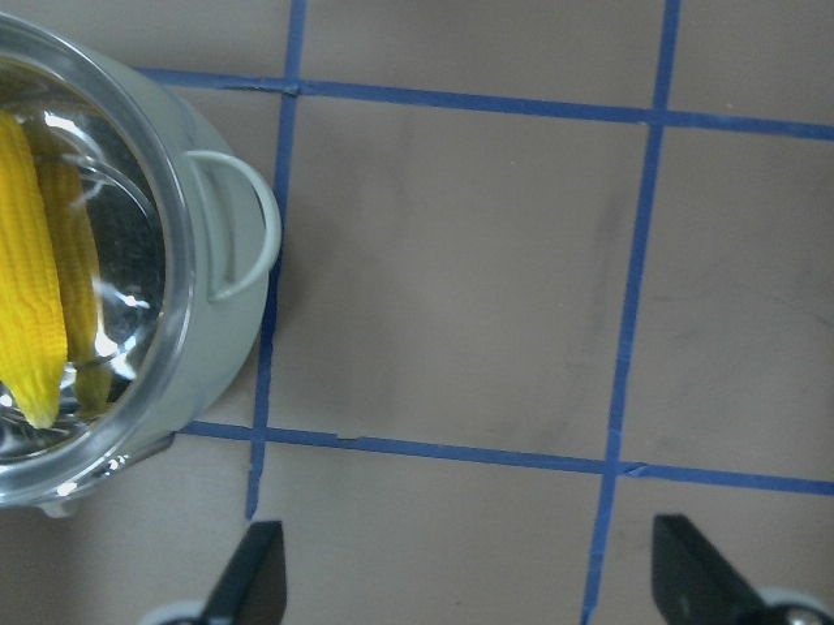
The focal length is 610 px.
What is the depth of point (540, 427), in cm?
41.6
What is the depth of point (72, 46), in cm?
26.8
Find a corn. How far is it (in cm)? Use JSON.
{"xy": [33, 332], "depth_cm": 33.3}
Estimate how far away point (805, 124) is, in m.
0.392
